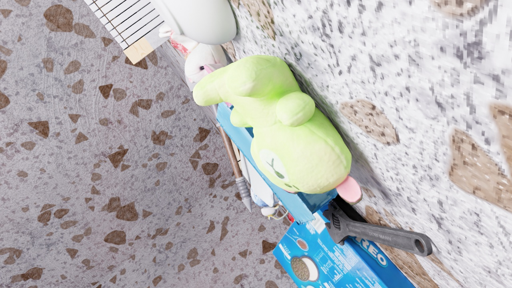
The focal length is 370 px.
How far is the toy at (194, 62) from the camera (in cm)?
65.9
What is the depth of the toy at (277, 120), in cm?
42.8
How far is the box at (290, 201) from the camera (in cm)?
58.1
